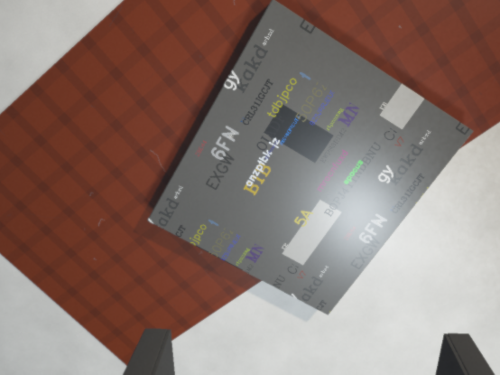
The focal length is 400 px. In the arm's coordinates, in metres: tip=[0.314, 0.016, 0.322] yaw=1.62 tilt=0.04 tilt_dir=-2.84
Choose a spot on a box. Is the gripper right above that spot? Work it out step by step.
Box: pixel (305, 162)
Where the gripper would land: (292, 146)
Gap right in the image ≈ 0.011 m
Gap up in the image ≈ -0.014 m
Image right, in the arm's axes = (cos(yaw), sin(yaw)) = (cos(1.62), sin(1.62)) = (-0.049, 0.999)
Image up, in the arm's axes = (-sin(yaw), cos(yaw)) = (-0.999, -0.049)
Move = gap right × image right + gap up × image up = 0.011 × (-0.049, 0.999) + (-0.014) × (-0.999, -0.049) = (0.013, 0.012) m
Goal = tip + move = (0.314, 0.016) + (0.013, 0.012) = (0.327, 0.028) m
Distance to move = √(0.013² + 0.012²) = 0.018 m
Lined up (within 0.02 m)? 0.018 < 0.02, so yes
